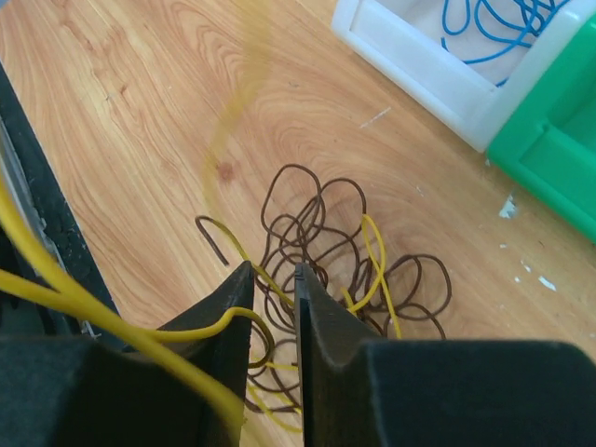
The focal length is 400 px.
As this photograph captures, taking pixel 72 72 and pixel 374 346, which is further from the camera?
pixel 72 72

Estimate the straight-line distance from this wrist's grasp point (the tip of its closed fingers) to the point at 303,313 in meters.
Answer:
0.052

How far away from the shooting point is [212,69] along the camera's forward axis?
302mm

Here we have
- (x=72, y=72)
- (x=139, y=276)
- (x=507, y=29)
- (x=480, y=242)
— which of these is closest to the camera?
(x=480, y=242)

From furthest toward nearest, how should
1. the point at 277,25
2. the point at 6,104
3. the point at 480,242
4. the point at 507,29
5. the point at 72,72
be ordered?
the point at 6,104 → the point at 72,72 → the point at 277,25 → the point at 507,29 → the point at 480,242

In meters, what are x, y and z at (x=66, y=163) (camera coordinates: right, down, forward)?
(-0.188, -0.049, 0.320)

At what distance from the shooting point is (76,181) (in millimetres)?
312

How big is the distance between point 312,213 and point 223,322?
0.529 ft

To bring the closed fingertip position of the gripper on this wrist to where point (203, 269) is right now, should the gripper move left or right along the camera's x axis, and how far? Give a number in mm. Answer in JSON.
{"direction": "left", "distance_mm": 53}

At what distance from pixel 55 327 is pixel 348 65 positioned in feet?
0.899

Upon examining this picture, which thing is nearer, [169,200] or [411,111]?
[411,111]

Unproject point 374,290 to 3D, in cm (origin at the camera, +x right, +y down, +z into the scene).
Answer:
(4.2, 3.7, 22.2)

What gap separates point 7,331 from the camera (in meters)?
0.278

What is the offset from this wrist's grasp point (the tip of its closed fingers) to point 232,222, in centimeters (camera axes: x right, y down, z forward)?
(-3.4, -2.0, 11.2)

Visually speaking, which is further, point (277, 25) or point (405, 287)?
point (277, 25)

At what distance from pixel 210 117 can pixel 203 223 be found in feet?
0.264

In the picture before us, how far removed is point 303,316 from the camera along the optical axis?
0.097m

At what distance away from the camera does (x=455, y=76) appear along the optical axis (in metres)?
0.197

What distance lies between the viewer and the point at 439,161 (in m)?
0.232

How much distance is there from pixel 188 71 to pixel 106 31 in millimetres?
110

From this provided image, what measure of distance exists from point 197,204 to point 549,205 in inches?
8.04

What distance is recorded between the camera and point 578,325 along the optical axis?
0.627 feet

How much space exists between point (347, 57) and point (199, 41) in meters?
0.124

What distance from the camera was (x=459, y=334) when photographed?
20.5cm

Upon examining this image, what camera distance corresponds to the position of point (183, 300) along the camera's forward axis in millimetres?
256

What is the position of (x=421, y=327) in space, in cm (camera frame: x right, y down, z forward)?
(6.5, 5.4, 21.1)

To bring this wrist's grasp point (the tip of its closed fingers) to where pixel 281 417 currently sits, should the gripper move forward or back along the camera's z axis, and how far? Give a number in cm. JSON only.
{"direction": "forward", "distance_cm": 6.9}
